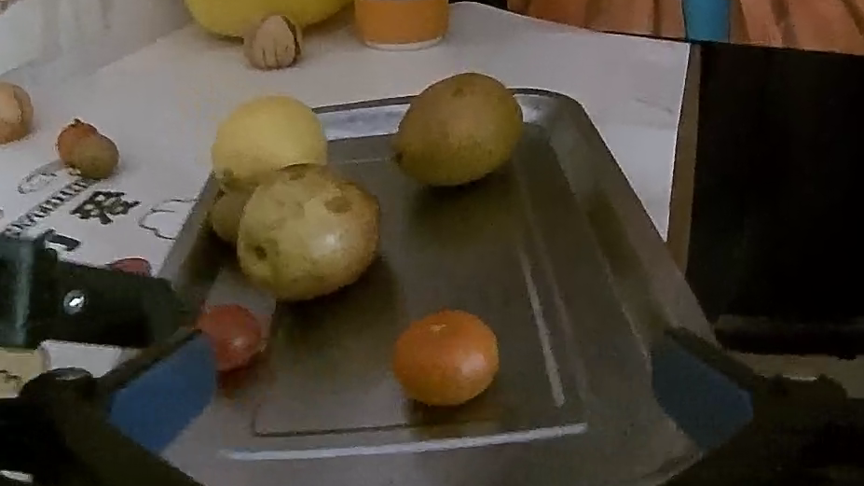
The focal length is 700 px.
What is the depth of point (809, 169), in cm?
91.9
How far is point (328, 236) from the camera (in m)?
0.250
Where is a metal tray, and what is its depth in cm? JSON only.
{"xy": [552, 249], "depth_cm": 29.1}
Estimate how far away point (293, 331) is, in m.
0.255
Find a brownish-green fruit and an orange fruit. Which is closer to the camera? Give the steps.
Brownish-green fruit: at (463, 127), depth ≈ 32.3 cm
Orange fruit: at (448, 350), depth ≈ 20.6 cm
Compare the depths: 20.6 < 32.3
Answer: orange fruit
